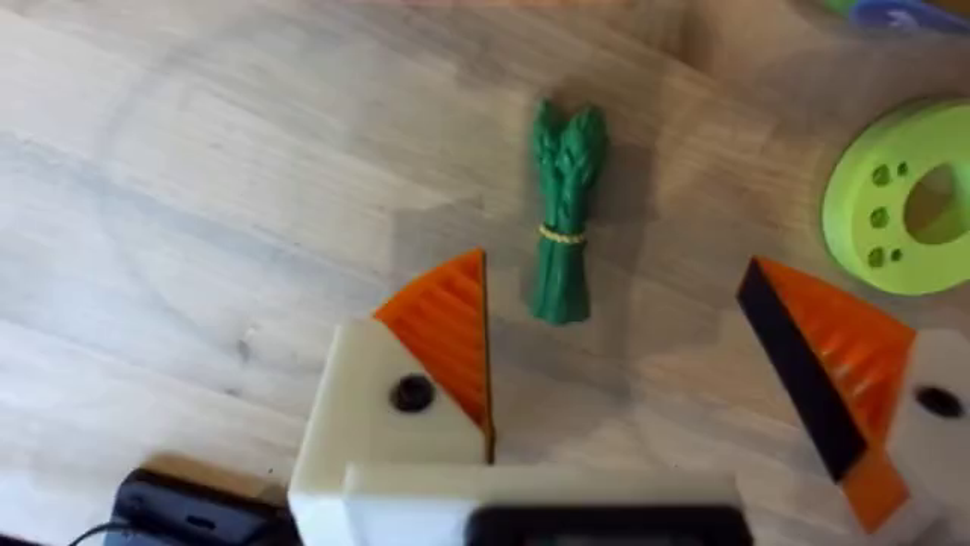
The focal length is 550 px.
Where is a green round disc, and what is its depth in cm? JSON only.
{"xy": [904, 252], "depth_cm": 25.7}
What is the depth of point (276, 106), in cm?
25.1
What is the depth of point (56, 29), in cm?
24.1
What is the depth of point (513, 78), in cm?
24.9
